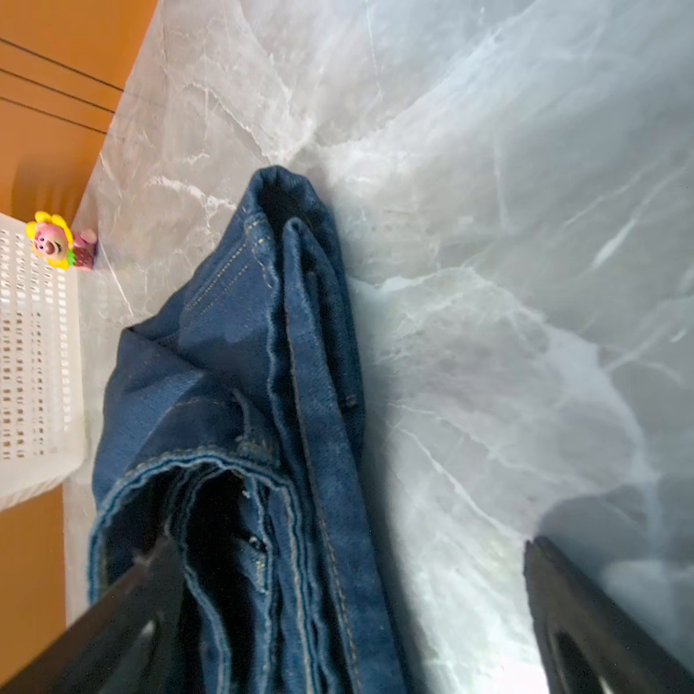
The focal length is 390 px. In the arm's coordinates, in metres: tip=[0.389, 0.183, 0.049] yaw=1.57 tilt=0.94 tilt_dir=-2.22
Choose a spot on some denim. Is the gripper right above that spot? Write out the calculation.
Denim: pixel (228, 456)
Spot straight below the gripper: (435, 514)
Gap right in the image ≈ -0.037 m
Gap up in the image ≈ 0.018 m
Image right, in the arm's axes = (cos(yaw), sin(yaw)) = (cos(1.57), sin(1.57)) = (0.001, 1.000)
Image up, in the arm's axes = (-sin(yaw), cos(yaw)) = (-1.000, 0.001)
Move = gap right · image right + gap up · image up = -0.037 · (0.001, 1.000) + 0.018 · (-1.000, 0.001) = (-0.018, -0.037) m
New position = tip + move = (0.389, 0.183) + (-0.018, -0.037) = (0.371, 0.146) m
Distance to move = √((-0.018)² + (-0.037)²) = 0.041 m
Lined up (within 0.02 m)? 0.041 ≥ 0.02, so no
